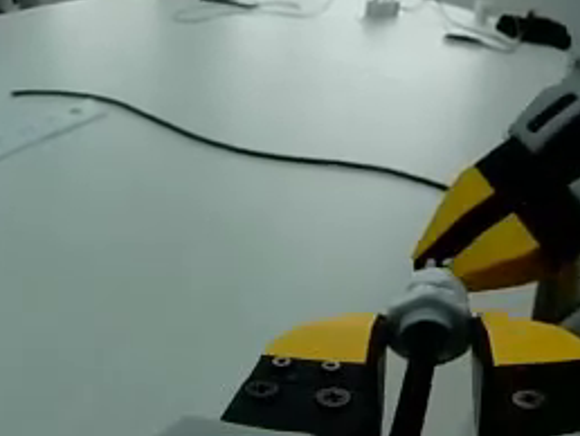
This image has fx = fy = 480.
Query: Which one is farther, camera-wise: the spot at 111,396 or the spot at 446,165?
Result: the spot at 446,165
Query: what depth is the spot at 468,237 at
Result: about 194 mm
Query: Which one is more in the foreground, the spot at 349,423 or the spot at 66,183?
Result: the spot at 349,423
